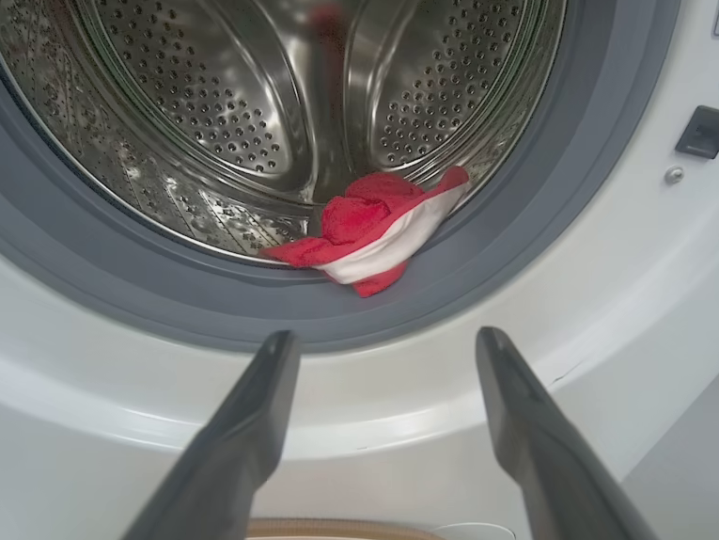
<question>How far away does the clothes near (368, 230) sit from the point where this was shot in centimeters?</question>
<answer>roughly 29.8 cm</answer>
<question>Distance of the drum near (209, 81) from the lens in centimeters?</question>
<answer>roughly 54.3 cm</answer>
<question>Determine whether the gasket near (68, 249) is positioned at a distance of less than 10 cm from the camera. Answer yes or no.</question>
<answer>no</answer>
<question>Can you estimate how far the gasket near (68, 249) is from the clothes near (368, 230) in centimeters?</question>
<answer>roughly 16.5 cm</answer>
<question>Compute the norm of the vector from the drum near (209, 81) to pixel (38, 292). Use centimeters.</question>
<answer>roughly 36.9 cm</answer>
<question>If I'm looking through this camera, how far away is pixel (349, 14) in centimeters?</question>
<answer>roughly 50.1 cm</answer>
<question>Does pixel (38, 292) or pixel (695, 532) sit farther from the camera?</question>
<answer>pixel (695, 532)</answer>
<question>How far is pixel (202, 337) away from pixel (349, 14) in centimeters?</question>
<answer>roughly 39.5 cm</answer>
